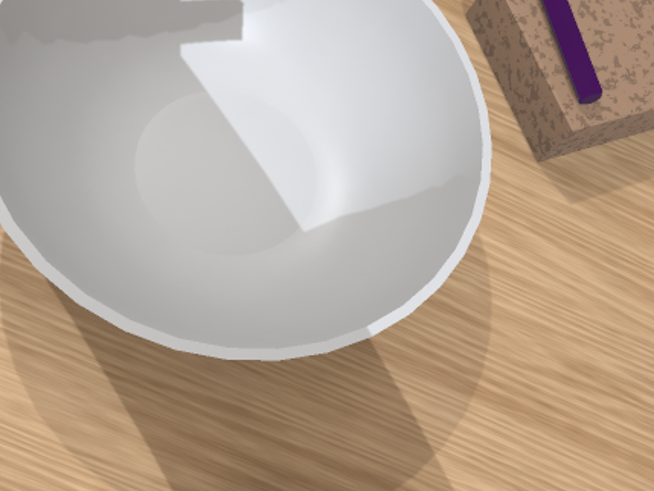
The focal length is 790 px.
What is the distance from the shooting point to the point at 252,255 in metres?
0.26

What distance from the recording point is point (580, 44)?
0.928 feet

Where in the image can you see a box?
(616, 41)

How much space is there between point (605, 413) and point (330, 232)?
0.377ft

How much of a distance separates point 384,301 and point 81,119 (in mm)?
110

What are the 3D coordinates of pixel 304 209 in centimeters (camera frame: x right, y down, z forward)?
(-0.8, -1.2, 26.5)

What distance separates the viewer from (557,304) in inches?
11.14

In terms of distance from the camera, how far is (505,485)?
25.4 centimetres

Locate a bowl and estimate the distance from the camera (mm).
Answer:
(226, 125), 269 mm

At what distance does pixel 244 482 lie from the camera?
23.3 centimetres

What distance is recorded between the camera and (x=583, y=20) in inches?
11.78

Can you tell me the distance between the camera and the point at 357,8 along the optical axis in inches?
10.50

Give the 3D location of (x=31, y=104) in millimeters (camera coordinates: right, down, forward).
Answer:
(-85, -41, 231)

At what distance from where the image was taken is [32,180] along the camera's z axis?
0.730 feet
